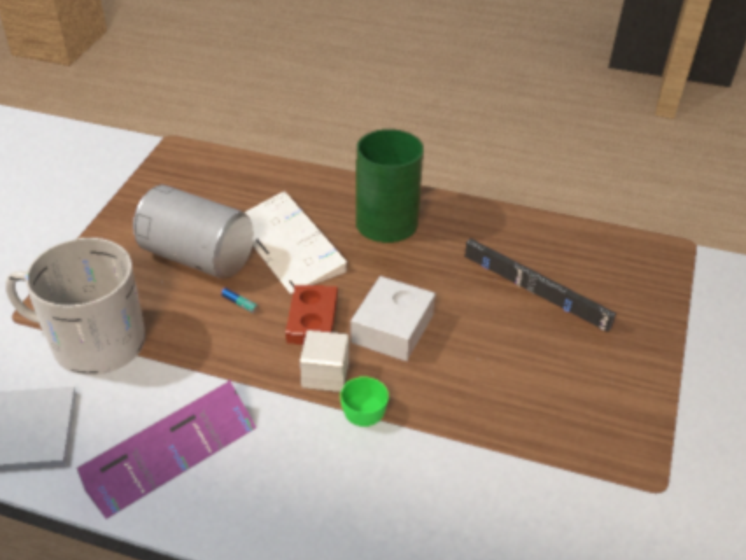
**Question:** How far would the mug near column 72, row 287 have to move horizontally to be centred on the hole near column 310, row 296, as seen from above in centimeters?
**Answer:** 21.8 cm.

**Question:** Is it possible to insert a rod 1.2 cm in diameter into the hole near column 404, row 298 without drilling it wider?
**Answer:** Yes.

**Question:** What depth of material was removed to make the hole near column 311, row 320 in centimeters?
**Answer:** 0.9 cm.

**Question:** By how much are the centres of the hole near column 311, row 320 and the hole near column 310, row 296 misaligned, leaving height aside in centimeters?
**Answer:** 3.5 cm.

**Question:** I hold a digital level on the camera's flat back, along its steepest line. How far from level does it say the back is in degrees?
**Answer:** 48°.

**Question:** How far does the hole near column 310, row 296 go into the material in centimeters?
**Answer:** 1.0 cm.

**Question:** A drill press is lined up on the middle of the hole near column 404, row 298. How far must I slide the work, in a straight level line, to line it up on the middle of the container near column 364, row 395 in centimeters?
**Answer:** 12.9 cm.

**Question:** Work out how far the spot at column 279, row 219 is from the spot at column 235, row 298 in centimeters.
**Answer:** 13.8 cm.

